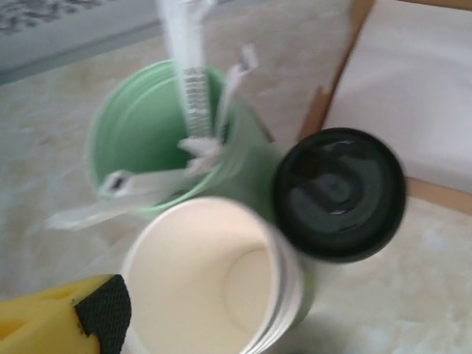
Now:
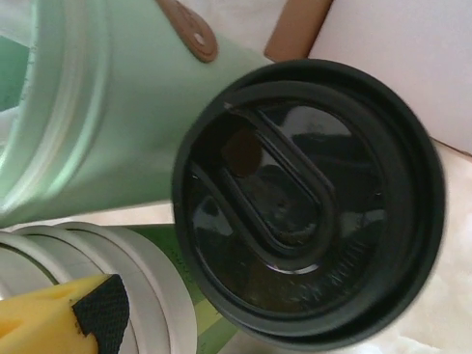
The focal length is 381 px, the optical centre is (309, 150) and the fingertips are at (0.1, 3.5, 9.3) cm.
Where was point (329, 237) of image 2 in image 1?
[359, 196]
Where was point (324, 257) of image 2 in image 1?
[357, 204]
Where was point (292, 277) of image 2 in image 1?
[343, 216]
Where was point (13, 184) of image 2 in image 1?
[207, 185]
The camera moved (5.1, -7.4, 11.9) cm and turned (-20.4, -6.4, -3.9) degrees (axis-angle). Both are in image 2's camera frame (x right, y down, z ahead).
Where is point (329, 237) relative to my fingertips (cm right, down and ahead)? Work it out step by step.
Same point in image 1: (359, 196)
Lens distortion: small
With the camera's turn undone = (359, 196) rotated by (20.4, 6.4, 3.9) degrees = (406, 63)
Disparity in y = 63 - 237 = -174 px
Pixels from centre = 63 - 150 = -87 px
Depth = (focal length * move down - pixels from centre * move ahead) / disparity = (381 * (-7.4) - (-87) * 11.9) / (-174) = (-2819.4 - (-1035.3)) / (-174) = -1784.1 / (-174) = 10.3 cm
Right of the camera = (x - centre x) * depth / focal length = (329 - 309) * 10.3 / 381 = 0.5 cm
Down from the camera = (y - centre y) * depth / focal length = (237 - 150) * 10.3 / 381 = 2.4 cm
From the fingertips = (right, down, depth) - fingertips = (0.5, 2.4, 10.3) - (0.1, 3.5, 9.3) = (0.4, -1.1, 1.0) cm
Between the fingers? maybe
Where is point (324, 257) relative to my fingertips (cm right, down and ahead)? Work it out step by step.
Same point in image 1: (357, 204)
Lens distortion: small
With the camera's turn undone = (357, 204) rotated by (20.4, 6.4, 3.9) degrees = (403, 71)
Disparity in y = 71 - 257 = -186 px
Pixels from centre = 71 - 150 = -79 px
Depth = (focal length * move down - pixels from centre * move ahead) / disparity = (381 * (-7.4) - (-79) * 11.9) / (-186) = (-2819.4 - (-940.1)) / (-186) = -1879.3 / (-186) = 10.1 cm
Right of the camera = (x - centre x) * depth / focal length = (324 - 309) * 10.1 / 381 = 0.4 cm
Down from the camera = (y - centre y) * depth / focal length = (257 - 150) * 10.1 / 381 = 2.8 cm
From the fingertips = (right, down, depth) - fingertips = (0.4, 2.8, 10.1) - (0.1, 3.5, 9.3) = (0.3, -0.7, 0.8) cm
Between the fingers? maybe
